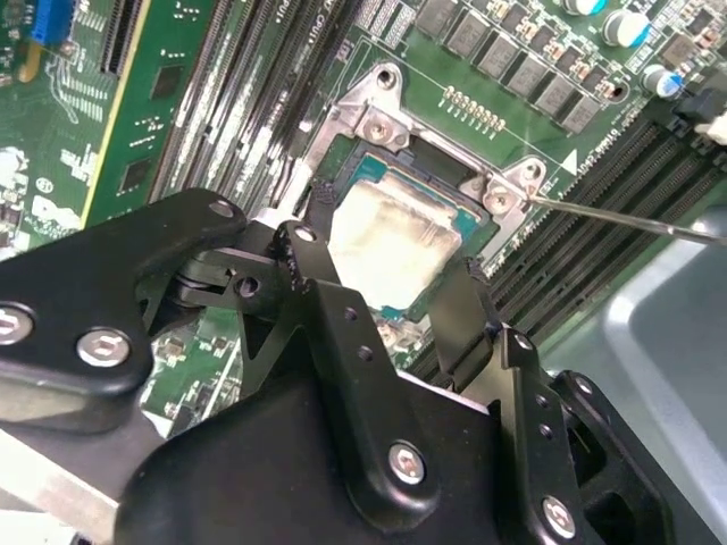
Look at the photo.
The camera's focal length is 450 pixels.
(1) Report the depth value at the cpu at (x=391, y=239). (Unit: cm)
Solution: Looks like 15.2cm.
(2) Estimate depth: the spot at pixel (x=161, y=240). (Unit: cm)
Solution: 8.4cm.
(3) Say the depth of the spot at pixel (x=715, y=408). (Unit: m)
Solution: About 0.130m from the camera.
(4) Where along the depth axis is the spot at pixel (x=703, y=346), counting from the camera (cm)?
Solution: 14.1cm, roughly.
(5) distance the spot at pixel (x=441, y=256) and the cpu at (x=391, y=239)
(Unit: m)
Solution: It comes to 0.019m.
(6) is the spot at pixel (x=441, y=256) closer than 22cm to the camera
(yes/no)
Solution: Yes
